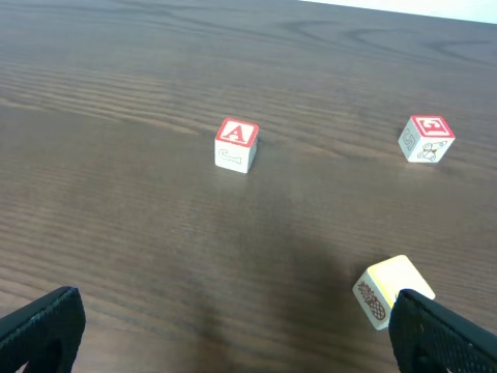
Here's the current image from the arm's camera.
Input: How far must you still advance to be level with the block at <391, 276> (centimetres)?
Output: 8 cm
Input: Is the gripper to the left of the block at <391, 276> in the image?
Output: yes
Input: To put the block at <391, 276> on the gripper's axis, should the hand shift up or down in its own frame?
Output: down
